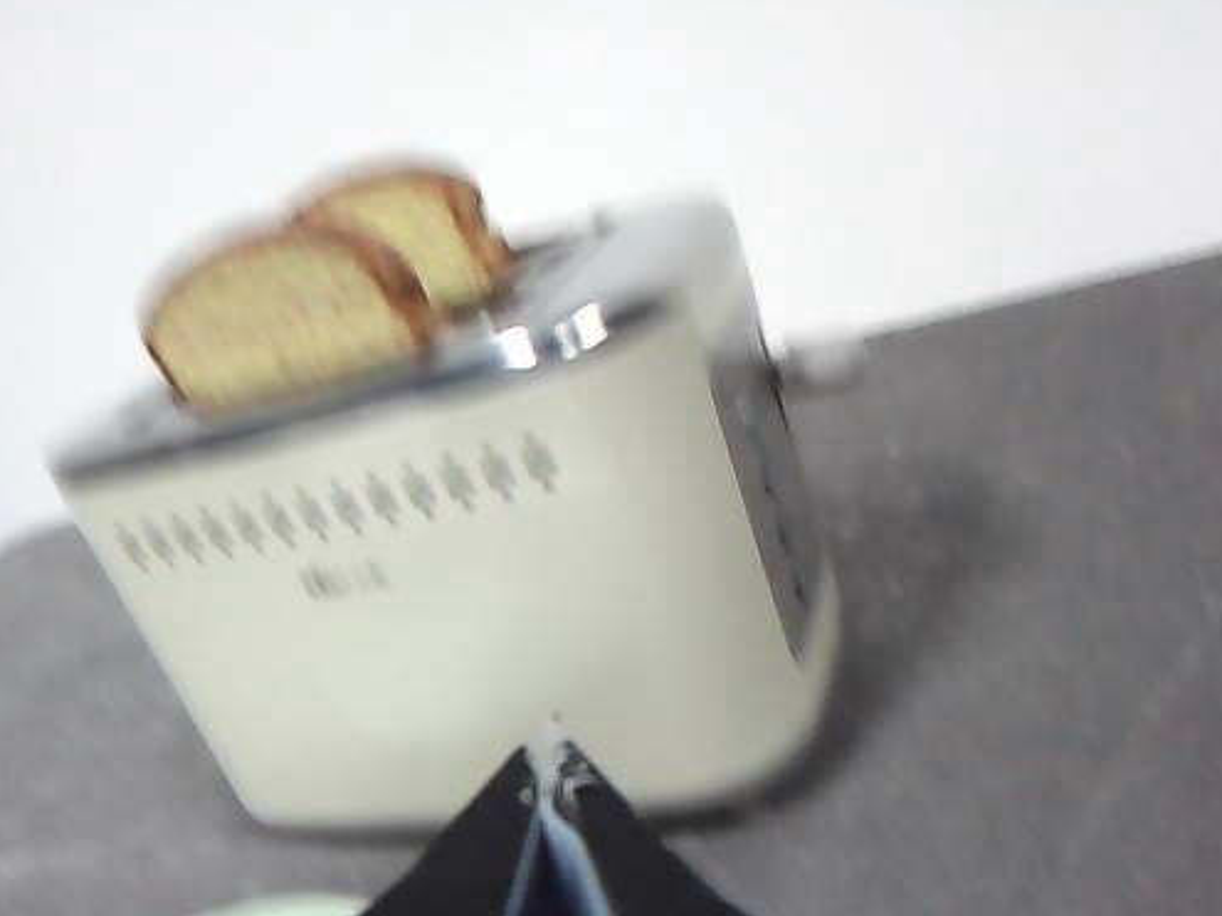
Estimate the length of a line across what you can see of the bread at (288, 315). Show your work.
True span ≈ 4.8 cm
Endpoints: (265, 232), (307, 384)
Span in the image = √((307 − 265)² + (384 − 232)²) = 158 px
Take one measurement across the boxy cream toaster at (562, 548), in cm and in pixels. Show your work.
True span ≈ 24.4 cm
Endpoints: (180, 698), (796, 457)
Span in the image = √((796 − 180)² + (698 − 457)²) = 661 px
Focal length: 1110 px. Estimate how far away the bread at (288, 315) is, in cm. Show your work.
Distance = focal length × true span ÷ span in the image = 1110 × 4.8 ÷ 158 = 33.7 cm
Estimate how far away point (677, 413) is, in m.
0.323
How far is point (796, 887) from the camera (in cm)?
35.1
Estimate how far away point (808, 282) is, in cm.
75.5
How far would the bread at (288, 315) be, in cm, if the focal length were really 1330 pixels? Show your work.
Distance = focal length × true span ÷ span in the image = 1330 × 4.8 ÷ 158 = 40.4 cm
